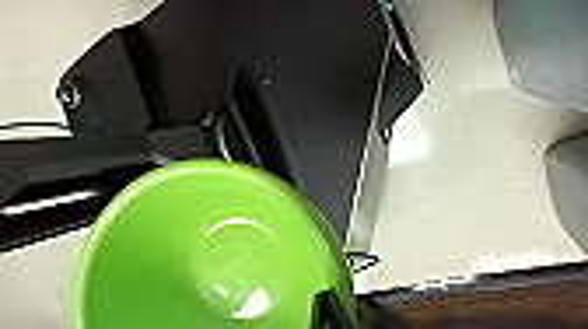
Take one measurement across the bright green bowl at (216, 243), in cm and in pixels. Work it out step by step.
Real size ~ 12.2 cm
Endpoints: (85, 243), (337, 243)
Size in pixels = 337 - 85 = 252 px
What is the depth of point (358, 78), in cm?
40.3
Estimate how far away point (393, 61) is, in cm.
39.2
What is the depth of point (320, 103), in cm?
42.5
